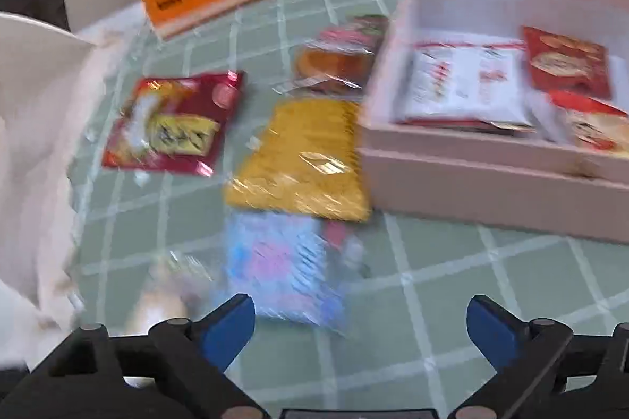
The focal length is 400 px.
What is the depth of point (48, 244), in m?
0.251
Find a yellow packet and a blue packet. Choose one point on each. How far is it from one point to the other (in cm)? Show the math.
Yellow packet: at (300, 162), depth: about 22.9 cm
Blue packet: at (285, 267), depth: about 20.4 cm
Difference in the image plane: about 5.8 cm
Depth difference = 22.9 - 20.4 = 2.5 cm
Straight-line distance = sqrt(difference in the image plane^2 + depth difference^2) = sqrt(5.8^2 + 2.5^2) = 6.3 cm
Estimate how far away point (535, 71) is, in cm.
26.5
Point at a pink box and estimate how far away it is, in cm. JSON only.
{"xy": [539, 188], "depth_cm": 17.9}
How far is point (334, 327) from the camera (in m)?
0.197
